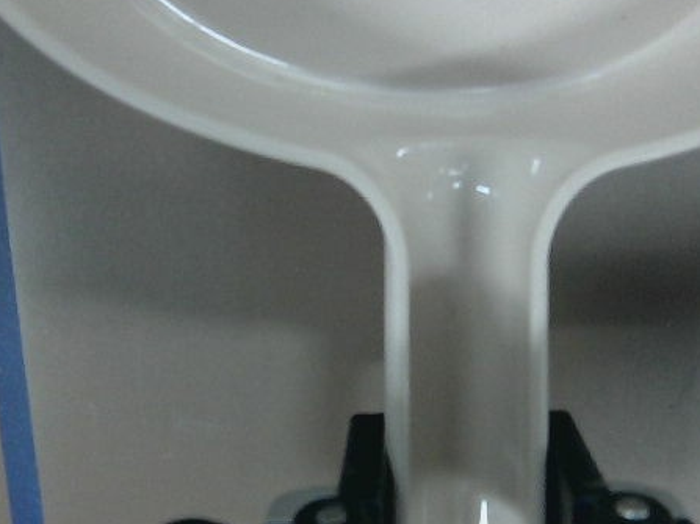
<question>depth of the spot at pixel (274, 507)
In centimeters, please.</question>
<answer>Approximately 11.2 cm.</answer>
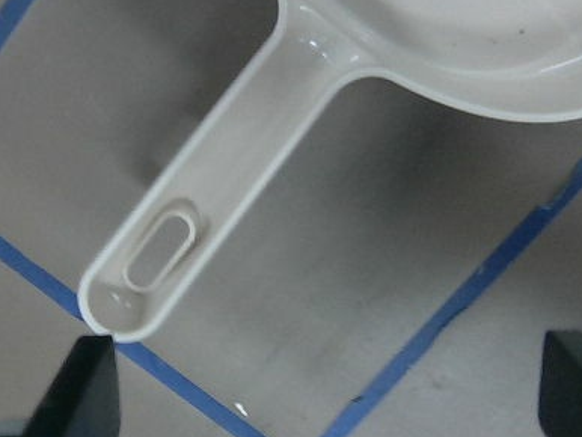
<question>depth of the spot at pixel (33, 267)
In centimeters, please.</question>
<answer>Approximately 33.4 cm.</answer>
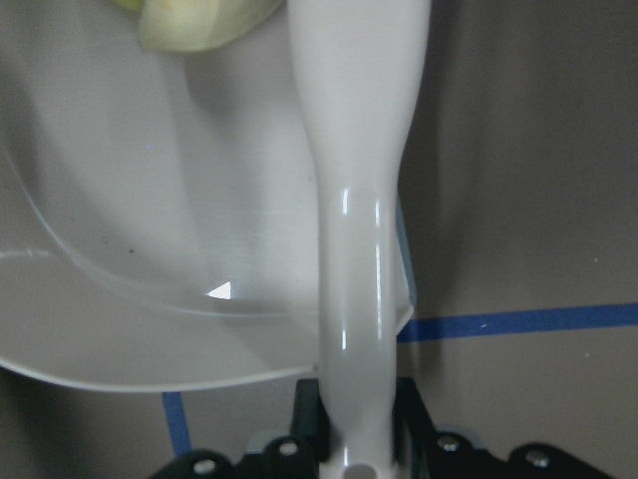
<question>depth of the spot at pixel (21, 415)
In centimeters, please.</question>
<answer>Approximately 23.1 cm.</answer>
